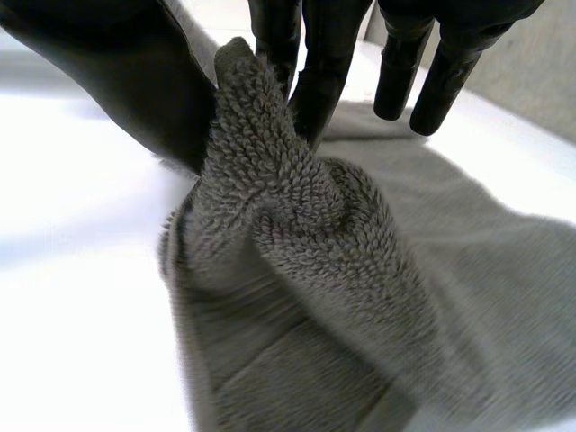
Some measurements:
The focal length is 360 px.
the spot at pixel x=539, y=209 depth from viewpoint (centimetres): 37.1
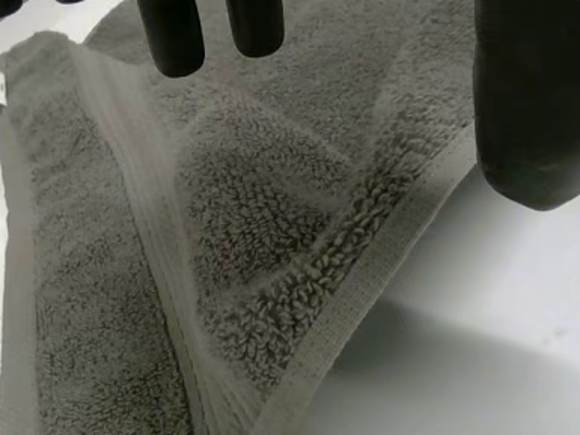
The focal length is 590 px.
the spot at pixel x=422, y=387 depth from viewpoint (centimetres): 15.9
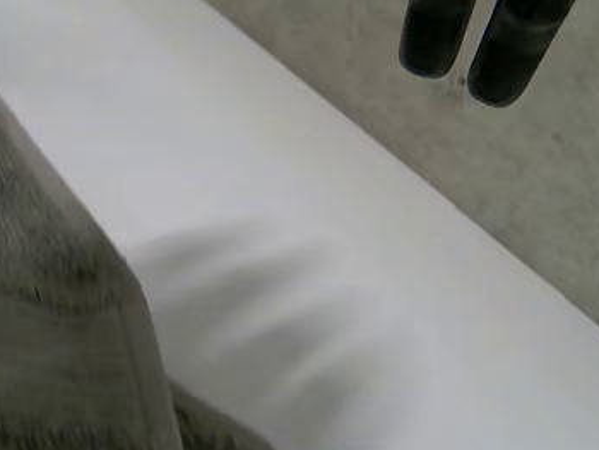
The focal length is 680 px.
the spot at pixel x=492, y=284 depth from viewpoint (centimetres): 45.2
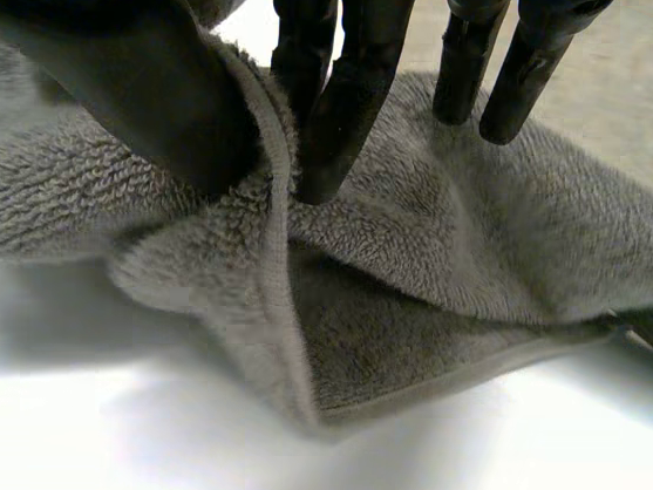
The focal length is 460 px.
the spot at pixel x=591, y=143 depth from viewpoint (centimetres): 65.4
